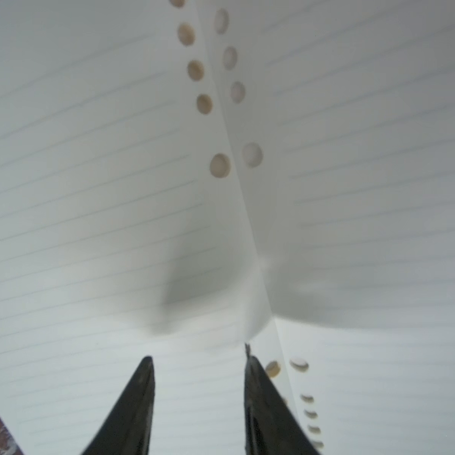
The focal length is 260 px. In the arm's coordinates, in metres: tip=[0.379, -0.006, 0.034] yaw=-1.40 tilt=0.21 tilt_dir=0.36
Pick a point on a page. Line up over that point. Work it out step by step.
Page: pixel (30, 143)
Going straight down, the gripper lands at: (200, 342)
Error right in the image ≈ -0.061 m
Error up in the image ≈ 0.075 m
Image right, in the arm's axes = (cos(yaw), sin(yaw)) = (cos(-1.40), sin(-1.40)) = (0.170, -0.985)
Image up, in the arm's axes = (-sin(yaw), cos(yaw)) = (0.985, 0.170)
Move = error right * image right + error up * image up = -0.061 * (0.170, -0.985) + 0.075 * (0.985, 0.170) = (0.064, 0.073) m
Target = tip + move = (0.379, -0.006) + (0.064, 0.073) = (0.443, 0.067) m
Length of the move = sqrt(0.064^2 + 0.073^2) = 0.097 m
Lined up before the move (within 0.02 m)? 0.097 >= 0.02, so no
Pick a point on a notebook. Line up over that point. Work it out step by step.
Notebook: pixel (174, 181)
Going straight down, the gripper lands at: (200, 342)
Error right in the image ≈ -0.010 m
Error up in the image ≈ 0.064 m
Image right, in the arm's axes = (cos(yaw), sin(yaw)) = (cos(-1.40), sin(-1.40)) = (0.170, -0.985)
Image up, in the arm's axes = (-sin(yaw), cos(yaw)) = (0.985, 0.170)
Move = error right * image right + error up * image up = -0.010 * (0.170, -0.985) + 0.064 * (0.985, 0.170) = (0.061, 0.021) m
Target = tip + move = (0.379, -0.006) + (0.061, 0.021) = (0.440, 0.015) m
Length of the move = sqrt(0.061^2 + 0.021^2) = 0.065 m
Lined up before the move (within 0.02 m)? 0.065 >= 0.02, so no
